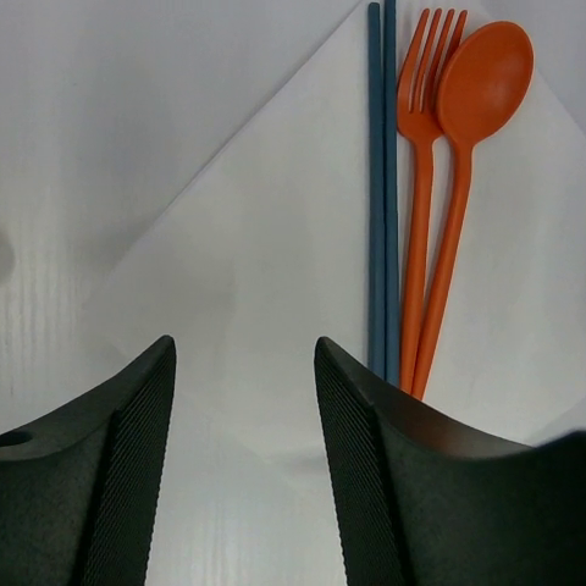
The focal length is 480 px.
With pixel columns counted from the left edge, is the spoon seen at x=485, y=84's column minus the centre column negative or positive? Positive.
Once the photo is flipped top to bottom, which side of the frame holds the orange fork seen at x=416, y=116, left or right? Right.
If someone looks at this photo as it is, which side, right or left, should they search for the spoon seen at x=485, y=84? Right.
